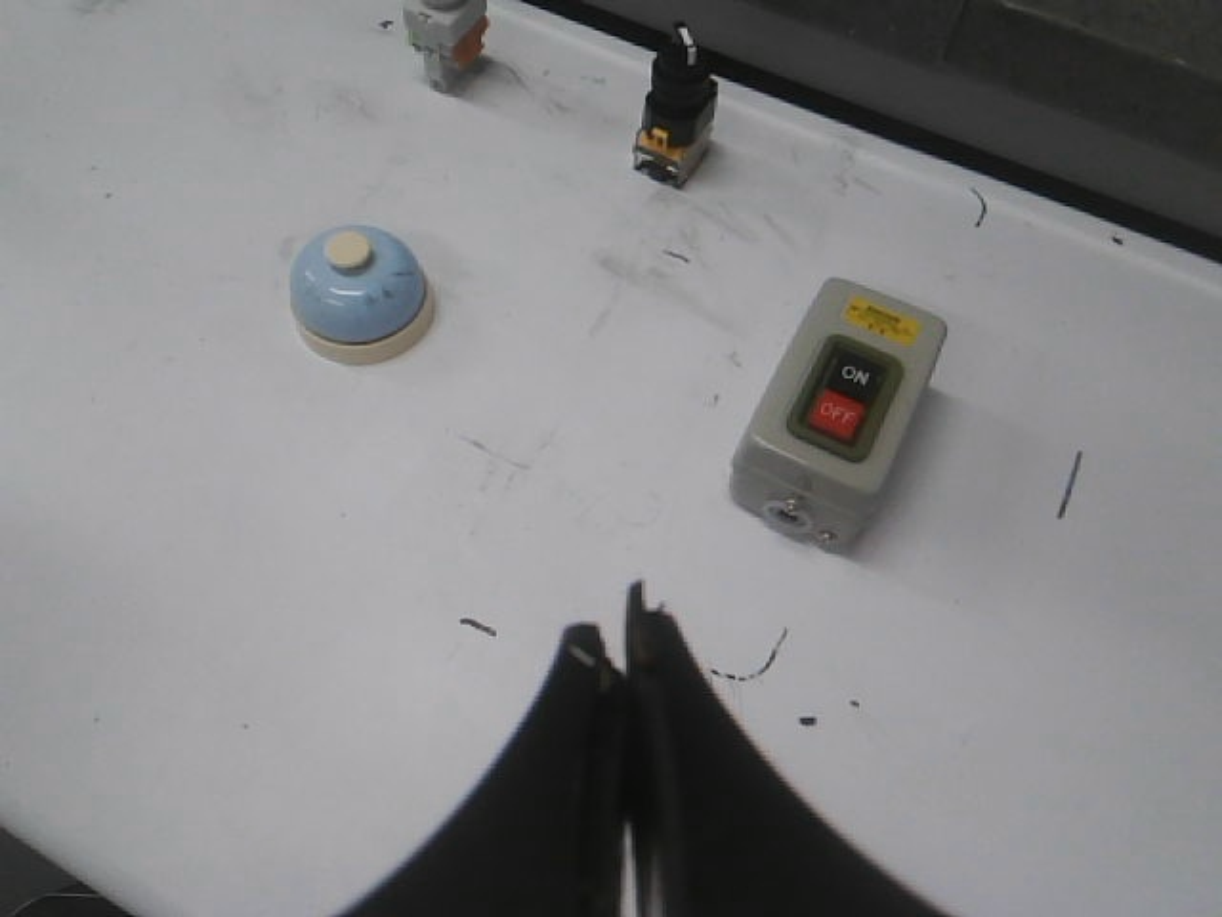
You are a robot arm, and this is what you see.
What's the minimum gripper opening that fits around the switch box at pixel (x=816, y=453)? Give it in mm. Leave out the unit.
54
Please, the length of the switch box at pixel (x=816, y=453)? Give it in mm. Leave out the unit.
107
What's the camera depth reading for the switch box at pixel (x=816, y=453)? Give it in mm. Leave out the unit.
354
